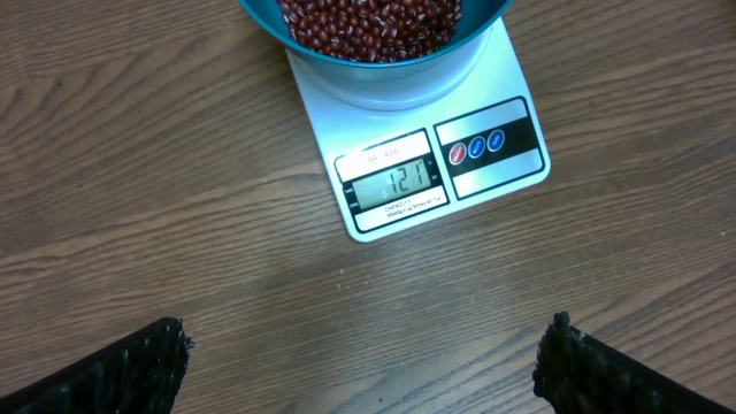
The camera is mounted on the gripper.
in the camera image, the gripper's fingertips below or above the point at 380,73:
Below
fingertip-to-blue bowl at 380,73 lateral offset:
Right: 0.006 meters
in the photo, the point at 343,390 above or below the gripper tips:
Below
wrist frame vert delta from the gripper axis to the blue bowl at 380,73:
Up: 0.050 meters
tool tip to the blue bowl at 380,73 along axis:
0.136 meters
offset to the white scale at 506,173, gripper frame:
Right: 0.097 meters / down: 0.021 meters / forward: 0.177 meters
